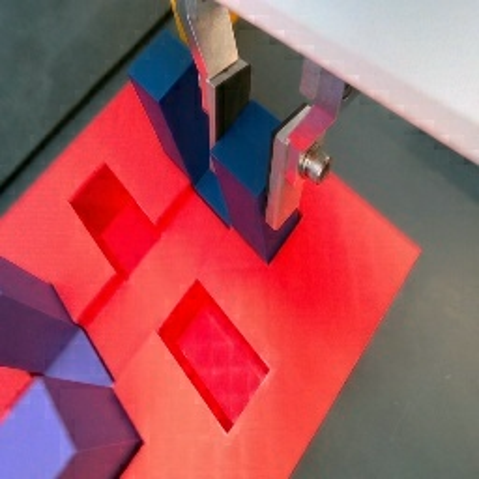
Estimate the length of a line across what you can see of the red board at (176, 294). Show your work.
True span ≈ 23.8 cm
Edges: (21, 202), (338, 390)
Span in pixels = √((338 − 21)² + (390 − 202)²) = 369 px
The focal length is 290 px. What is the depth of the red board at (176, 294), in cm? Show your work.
Depth = focal length × true span / span in pixels = 290 × 23.8 / 369 = 18.7 cm
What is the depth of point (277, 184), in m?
0.120
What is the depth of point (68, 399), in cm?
12.7
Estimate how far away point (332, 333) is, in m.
0.163
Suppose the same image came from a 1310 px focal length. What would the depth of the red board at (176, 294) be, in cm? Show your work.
Depth = focal length × true span / span in pixels = 1310 × 23.8 / 369 = 84.5 cm
